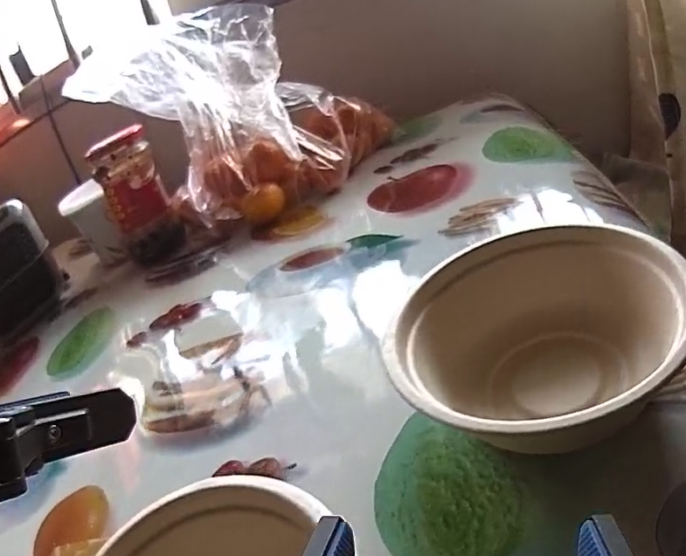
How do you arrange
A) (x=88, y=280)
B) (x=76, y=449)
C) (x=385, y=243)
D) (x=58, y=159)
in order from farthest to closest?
(x=58, y=159) → (x=88, y=280) → (x=385, y=243) → (x=76, y=449)

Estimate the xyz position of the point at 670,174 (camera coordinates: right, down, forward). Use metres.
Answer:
(0.289, -0.109, 0.423)

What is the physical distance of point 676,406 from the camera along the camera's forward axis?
18.8cm

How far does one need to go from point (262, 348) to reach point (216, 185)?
0.232 meters

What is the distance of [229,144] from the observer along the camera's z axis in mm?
505

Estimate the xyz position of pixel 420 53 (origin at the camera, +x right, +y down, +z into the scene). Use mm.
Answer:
(85, -293, 651)

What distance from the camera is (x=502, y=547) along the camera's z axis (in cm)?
17.3

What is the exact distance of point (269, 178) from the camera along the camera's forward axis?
0.495 metres

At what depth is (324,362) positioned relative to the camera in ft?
0.996

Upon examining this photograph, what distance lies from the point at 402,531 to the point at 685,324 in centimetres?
13.6

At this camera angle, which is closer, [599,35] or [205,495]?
[205,495]

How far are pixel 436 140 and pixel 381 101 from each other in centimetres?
16.9

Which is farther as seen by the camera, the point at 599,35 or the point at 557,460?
the point at 599,35

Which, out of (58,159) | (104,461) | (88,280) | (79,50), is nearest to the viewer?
(104,461)

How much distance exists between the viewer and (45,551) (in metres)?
0.252

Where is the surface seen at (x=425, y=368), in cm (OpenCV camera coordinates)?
(3.4, 3.8, 22.0)

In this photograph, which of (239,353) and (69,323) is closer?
(239,353)

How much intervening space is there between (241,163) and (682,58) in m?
0.409

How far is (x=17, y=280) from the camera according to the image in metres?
0.507

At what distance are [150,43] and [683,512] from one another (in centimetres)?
60.4

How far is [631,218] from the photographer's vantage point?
1.061 feet

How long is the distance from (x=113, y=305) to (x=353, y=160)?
10.71 inches

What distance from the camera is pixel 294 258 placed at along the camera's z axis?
16.78 inches
